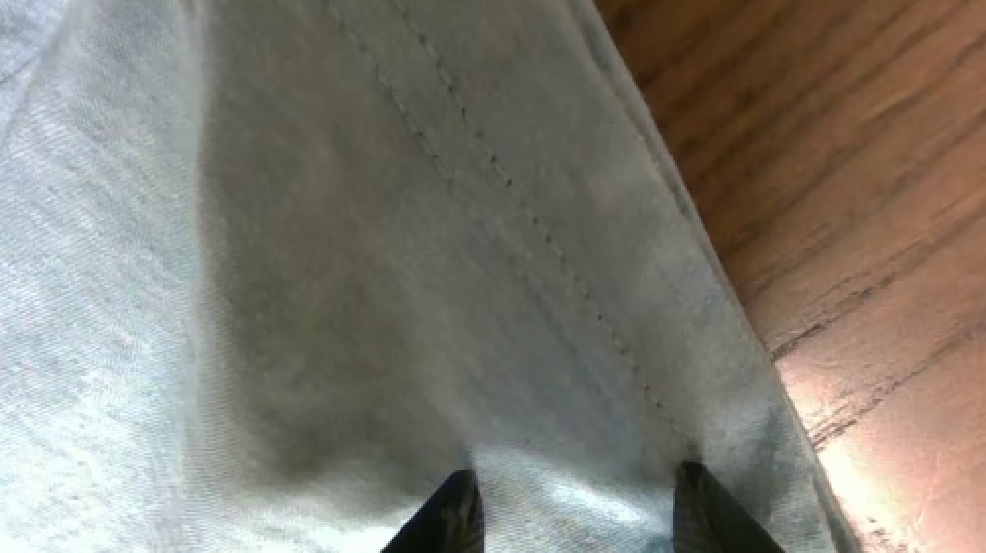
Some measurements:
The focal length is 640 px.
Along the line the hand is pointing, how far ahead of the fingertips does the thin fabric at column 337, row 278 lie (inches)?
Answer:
0.4 in in the pointing direction.
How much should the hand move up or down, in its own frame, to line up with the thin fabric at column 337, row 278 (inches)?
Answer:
You'd move 1.4 in up.
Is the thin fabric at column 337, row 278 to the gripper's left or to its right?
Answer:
Left.
